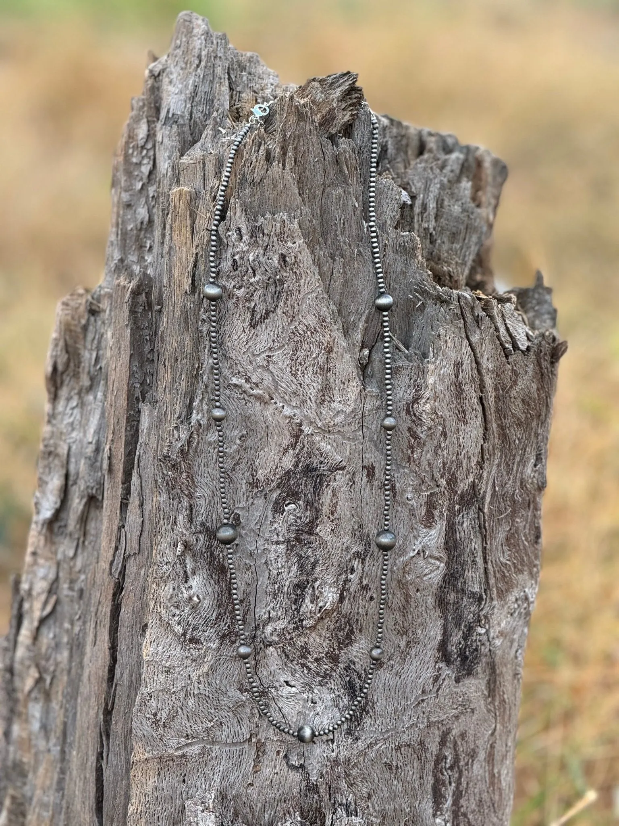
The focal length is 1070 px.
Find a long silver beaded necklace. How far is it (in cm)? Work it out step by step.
Position in the image: (218, 418)
Opposite edges: (272, 101), (307, 740)
Span in pixels = √((307 − 272)² + (740 − 101)²) = 640 px
Actual span ≈ 27.0 cm
Depth = focal length × actual span / span in pixels = 1070 × 27.0 / 640 = 45.1 cm
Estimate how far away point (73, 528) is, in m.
0.53
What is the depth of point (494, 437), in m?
0.46
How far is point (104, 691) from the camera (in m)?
0.48
